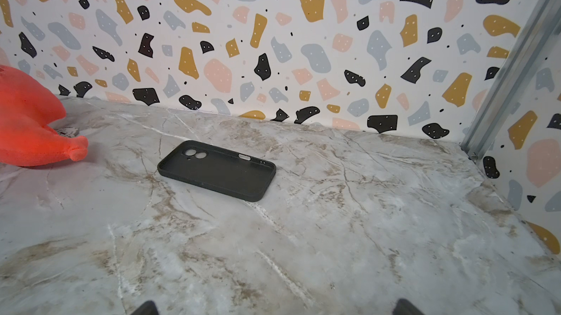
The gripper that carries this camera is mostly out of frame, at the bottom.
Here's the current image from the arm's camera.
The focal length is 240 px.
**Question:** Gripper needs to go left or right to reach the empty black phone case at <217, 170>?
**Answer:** The lateral correction needed for the empty black phone case at <217, 170> is to the left.

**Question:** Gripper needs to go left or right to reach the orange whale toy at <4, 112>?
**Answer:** The lateral correction needed for the orange whale toy at <4, 112> is to the left.

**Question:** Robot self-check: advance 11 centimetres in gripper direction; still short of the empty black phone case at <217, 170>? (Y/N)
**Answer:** Y

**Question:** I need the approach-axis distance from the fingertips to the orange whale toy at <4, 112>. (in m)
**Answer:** The forward distance from the fingertips along the tool axis to the orange whale toy at <4, 112> is 0.233 metres.

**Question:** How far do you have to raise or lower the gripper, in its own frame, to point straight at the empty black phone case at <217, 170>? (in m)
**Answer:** The up/down offset of the empty black phone case at <217, 170> from the tool axis, in the tool frame, is 0.053 metres down.

